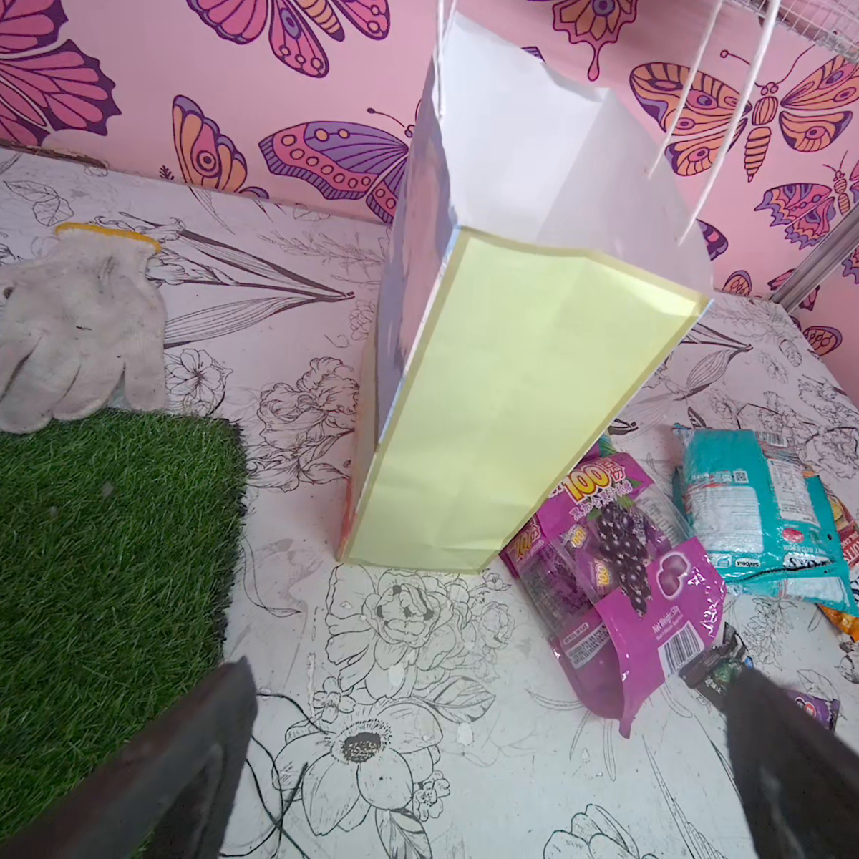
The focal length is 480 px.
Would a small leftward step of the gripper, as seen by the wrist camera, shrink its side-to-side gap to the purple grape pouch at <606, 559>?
no
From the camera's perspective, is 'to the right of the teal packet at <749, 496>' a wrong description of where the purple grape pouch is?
yes
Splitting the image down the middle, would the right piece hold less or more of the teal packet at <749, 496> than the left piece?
more
